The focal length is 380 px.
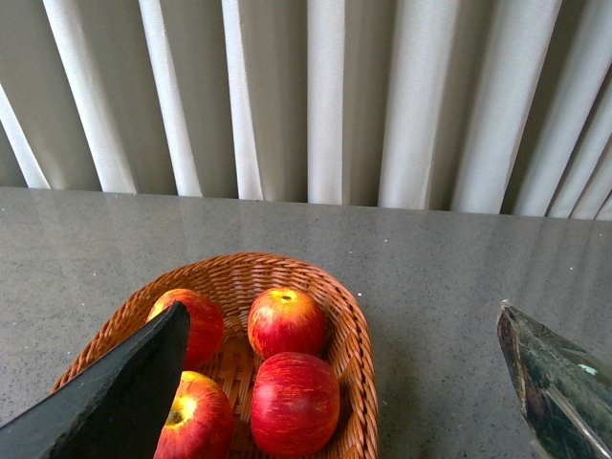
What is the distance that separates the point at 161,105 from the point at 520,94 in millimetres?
560

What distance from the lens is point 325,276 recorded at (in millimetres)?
398

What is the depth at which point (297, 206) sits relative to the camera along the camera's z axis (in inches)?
27.74

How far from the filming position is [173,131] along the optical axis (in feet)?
2.143

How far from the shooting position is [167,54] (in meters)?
0.571

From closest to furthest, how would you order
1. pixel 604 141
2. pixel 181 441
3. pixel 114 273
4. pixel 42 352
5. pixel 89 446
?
pixel 89 446
pixel 181 441
pixel 42 352
pixel 114 273
pixel 604 141

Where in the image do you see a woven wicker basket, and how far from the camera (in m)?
(357,349), 0.318 m

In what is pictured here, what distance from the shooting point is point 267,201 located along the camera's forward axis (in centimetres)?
72.0

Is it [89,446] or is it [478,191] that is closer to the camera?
[89,446]

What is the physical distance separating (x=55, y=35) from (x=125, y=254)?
0.352 metres

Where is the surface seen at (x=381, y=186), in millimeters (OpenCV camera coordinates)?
(139, -90, 704)

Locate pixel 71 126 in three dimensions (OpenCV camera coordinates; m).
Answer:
(-0.441, -0.205, 0.711)

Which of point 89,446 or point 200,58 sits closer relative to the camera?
point 89,446

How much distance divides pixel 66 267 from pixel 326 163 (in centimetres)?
43.1

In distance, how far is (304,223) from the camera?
0.649m

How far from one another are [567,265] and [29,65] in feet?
2.961

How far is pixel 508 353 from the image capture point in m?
0.093

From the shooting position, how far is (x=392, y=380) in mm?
375
